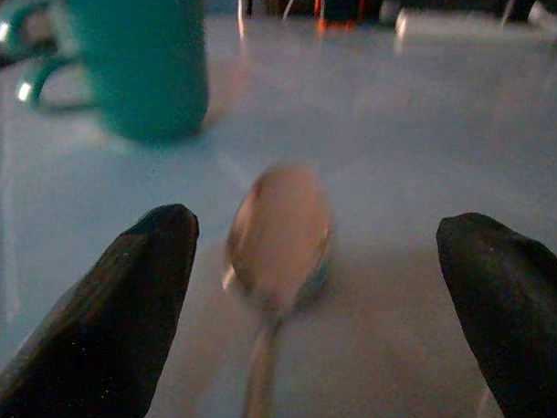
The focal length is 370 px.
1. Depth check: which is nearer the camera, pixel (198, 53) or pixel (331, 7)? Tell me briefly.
pixel (198, 53)
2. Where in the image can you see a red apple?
I don't see any red apple in this image.
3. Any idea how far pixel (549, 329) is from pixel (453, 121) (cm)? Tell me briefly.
Close to 22.6 cm.
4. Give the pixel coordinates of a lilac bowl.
No lilac bowl in view, so I can't say.
